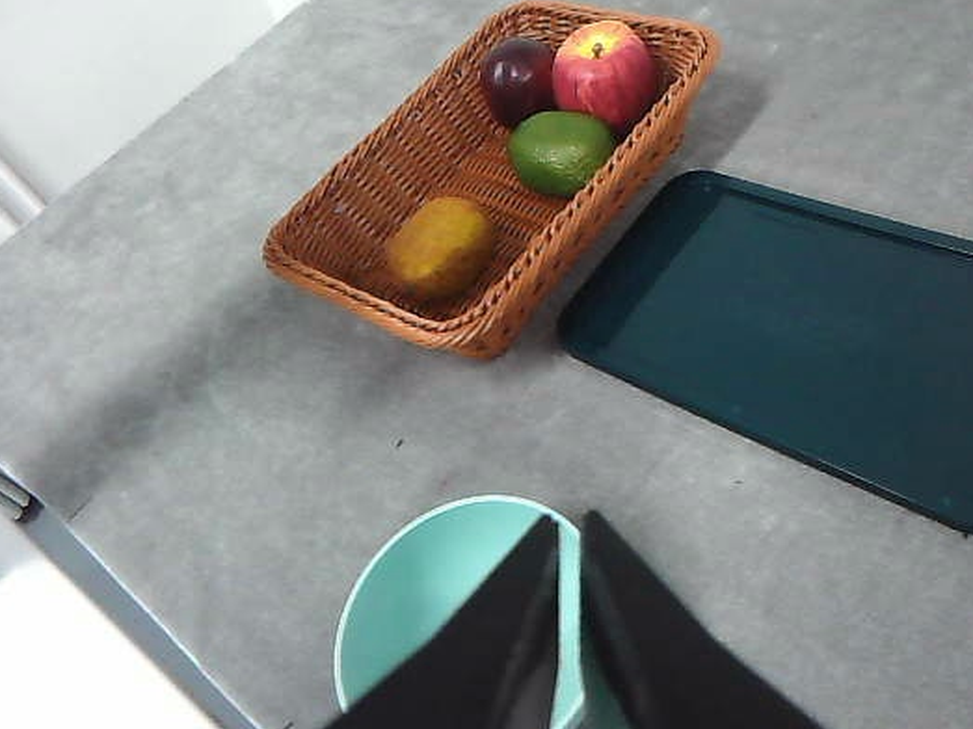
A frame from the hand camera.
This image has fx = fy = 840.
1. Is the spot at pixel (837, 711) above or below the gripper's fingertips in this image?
Below.
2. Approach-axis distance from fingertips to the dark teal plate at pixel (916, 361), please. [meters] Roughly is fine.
Approx. 0.29 metres.
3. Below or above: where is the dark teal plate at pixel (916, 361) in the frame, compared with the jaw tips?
Above.
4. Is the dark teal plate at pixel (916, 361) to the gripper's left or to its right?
Right.
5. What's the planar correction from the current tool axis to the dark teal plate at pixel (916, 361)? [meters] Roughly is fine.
0.18 metres right, then 0.09 metres down.
